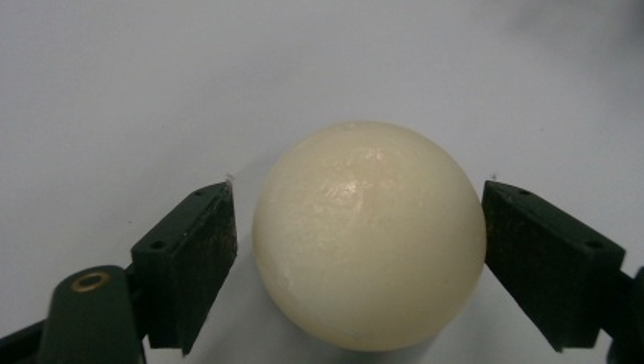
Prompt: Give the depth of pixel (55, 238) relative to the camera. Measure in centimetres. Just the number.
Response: 11.9

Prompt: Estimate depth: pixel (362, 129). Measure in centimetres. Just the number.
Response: 10.3

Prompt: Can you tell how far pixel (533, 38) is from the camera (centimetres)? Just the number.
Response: 16.8

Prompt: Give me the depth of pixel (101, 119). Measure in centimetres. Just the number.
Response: 14.0

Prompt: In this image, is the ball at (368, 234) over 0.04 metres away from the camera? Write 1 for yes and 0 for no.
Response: 1

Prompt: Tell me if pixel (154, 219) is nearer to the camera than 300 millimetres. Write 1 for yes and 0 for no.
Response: 1

